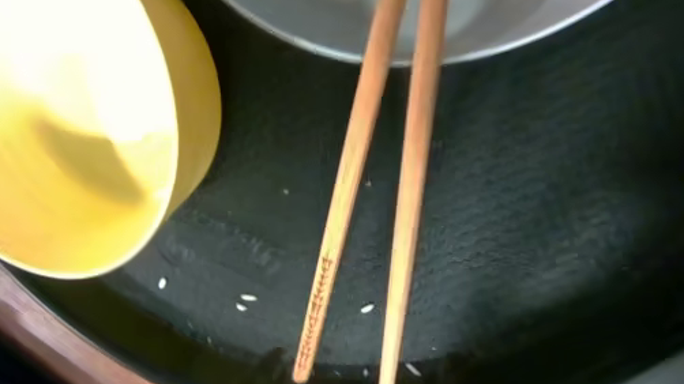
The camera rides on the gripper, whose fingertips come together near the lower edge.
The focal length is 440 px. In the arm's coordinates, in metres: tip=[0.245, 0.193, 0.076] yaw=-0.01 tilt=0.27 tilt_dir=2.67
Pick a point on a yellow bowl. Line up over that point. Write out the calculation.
Yellow bowl: pixel (74, 93)
Where the gripper would land: (406, 238)
Error right in the picture ≈ -0.142 m
Error up in the picture ≈ 0.053 m
Picture right, in the arm's axes = (cos(yaw), sin(yaw)) = (cos(-0.01), sin(-0.01)) = (1.000, -0.010)
Picture up, in the arm's axes = (-sin(yaw), cos(yaw)) = (0.010, 1.000)
Move = error right * picture right + error up * picture up = -0.142 * (1.000, -0.010) + 0.053 * (0.010, 1.000) = (-0.141, 0.054) m
Target = tip + move = (0.245, 0.193) + (-0.141, 0.054) = (0.104, 0.247) m
Distance to move = sqrt((-0.141)^2 + 0.054^2) = 0.151 m
Lined up before the move (within 0.02 m)? 0.151 >= 0.02, so no
